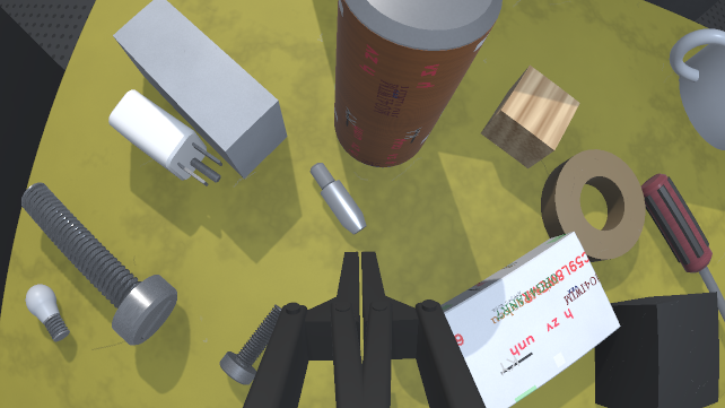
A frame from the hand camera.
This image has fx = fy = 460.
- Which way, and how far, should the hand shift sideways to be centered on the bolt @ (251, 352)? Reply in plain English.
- My estimate is 0.054m to the left.
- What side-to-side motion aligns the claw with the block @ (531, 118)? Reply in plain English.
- Roughly 0.091m to the right.
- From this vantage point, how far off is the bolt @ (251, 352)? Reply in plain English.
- It's 0.214m away.
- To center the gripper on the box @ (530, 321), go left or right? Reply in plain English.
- Should be right.
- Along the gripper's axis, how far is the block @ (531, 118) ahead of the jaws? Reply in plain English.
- 0.071m forward.
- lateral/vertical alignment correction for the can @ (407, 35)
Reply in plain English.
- 0.013m to the right and 0.088m up, then it's aligned.
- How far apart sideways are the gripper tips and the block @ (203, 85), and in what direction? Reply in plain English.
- Around 0.074m to the left.
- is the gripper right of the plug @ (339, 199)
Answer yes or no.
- Yes.
